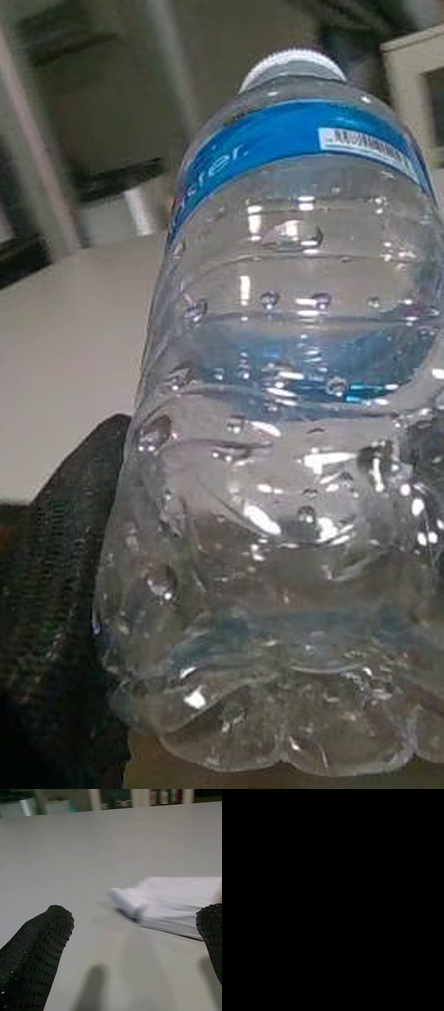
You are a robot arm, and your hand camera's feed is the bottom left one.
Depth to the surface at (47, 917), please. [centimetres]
8.2 cm
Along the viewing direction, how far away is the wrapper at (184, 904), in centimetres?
14.7 cm
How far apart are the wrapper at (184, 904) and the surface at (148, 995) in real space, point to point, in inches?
2.7 in
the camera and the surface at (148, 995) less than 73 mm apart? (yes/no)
no
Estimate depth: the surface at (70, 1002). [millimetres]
123 mm
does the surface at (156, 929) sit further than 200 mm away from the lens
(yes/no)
no
